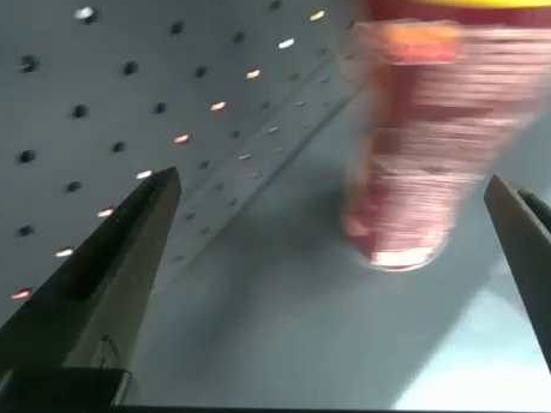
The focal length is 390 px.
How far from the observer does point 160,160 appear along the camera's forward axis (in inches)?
7.56

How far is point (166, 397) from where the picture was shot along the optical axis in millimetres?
232

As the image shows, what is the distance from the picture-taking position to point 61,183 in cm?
16.0

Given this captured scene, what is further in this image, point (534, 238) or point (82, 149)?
point (82, 149)

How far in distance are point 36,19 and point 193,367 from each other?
19.1 centimetres

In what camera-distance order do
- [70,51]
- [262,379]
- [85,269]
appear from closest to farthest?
1. [85,269]
2. [70,51]
3. [262,379]

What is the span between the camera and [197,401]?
0.749ft

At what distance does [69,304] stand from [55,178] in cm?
9.5

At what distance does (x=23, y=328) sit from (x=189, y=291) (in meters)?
0.185

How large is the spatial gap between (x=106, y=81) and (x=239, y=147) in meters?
0.095

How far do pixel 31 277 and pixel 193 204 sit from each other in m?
0.087

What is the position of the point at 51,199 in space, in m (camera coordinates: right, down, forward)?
(-0.089, -0.003, 0.161)

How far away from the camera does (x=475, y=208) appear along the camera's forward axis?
249mm

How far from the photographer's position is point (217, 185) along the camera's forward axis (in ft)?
0.781

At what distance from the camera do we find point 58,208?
0.544 ft

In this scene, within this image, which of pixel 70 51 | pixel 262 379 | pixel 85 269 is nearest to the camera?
pixel 85 269

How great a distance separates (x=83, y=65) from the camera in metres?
0.139

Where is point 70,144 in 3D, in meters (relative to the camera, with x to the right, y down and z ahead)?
(-0.077, -0.023, 0.153)

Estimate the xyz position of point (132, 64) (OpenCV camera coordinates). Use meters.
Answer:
(-0.054, -0.054, 0.153)

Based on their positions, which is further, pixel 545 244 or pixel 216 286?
pixel 216 286

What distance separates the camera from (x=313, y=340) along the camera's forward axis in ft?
0.759

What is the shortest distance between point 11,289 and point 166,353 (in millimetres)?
98

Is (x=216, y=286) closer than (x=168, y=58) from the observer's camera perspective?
No
